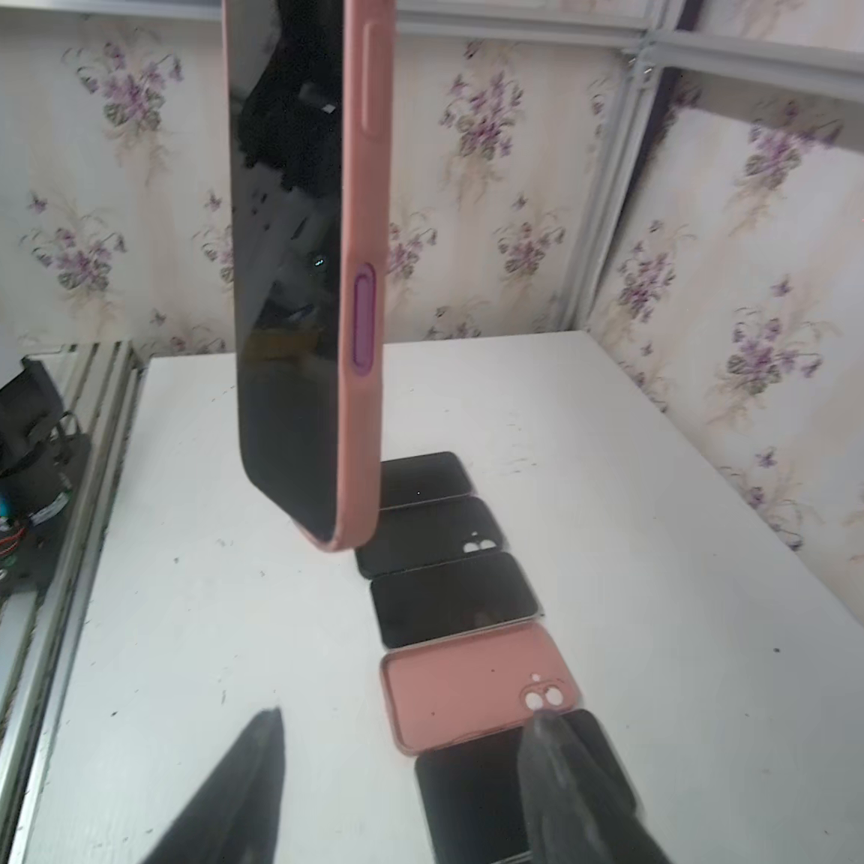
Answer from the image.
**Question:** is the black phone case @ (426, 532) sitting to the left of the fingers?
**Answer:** No

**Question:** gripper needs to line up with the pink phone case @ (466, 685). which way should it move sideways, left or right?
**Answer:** Right

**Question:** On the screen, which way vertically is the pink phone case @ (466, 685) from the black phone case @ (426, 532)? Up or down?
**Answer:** Down

